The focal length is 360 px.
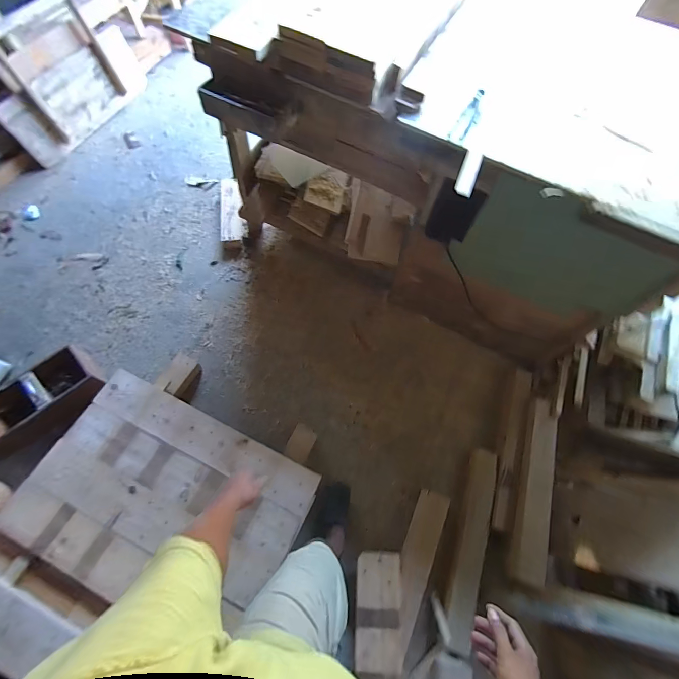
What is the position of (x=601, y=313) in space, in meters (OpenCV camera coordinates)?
(0.855, -0.088, 1.140)

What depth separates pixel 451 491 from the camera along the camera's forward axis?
137.3 cm

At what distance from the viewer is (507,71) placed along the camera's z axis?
3.467 feet

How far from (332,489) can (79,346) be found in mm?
1194

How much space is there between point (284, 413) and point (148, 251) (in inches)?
41.24

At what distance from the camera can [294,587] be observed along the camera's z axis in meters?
0.668

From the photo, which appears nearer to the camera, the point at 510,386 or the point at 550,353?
the point at 550,353

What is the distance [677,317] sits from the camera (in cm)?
132.4

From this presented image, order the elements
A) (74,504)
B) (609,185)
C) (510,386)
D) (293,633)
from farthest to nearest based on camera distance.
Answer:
(510,386)
(74,504)
(609,185)
(293,633)

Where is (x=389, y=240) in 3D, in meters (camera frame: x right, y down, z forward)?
(0.199, -0.395, 1.389)

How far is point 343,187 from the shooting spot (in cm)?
141.9

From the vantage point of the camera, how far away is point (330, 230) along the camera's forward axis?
159.7 cm

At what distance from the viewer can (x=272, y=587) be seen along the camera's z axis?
2.174 feet

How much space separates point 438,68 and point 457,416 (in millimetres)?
1197

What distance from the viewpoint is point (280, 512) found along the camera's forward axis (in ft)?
3.982

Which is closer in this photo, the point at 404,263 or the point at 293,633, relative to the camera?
the point at 293,633

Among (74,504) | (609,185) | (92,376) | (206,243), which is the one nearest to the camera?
(609,185)

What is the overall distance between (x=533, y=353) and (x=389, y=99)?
3.574 feet

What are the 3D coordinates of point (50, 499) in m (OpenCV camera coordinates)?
(-0.908, 0.500, 1.171)

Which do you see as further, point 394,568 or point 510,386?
point 510,386

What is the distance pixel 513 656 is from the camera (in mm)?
524

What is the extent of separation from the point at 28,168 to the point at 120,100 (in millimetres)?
680

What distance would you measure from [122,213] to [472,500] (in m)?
2.106
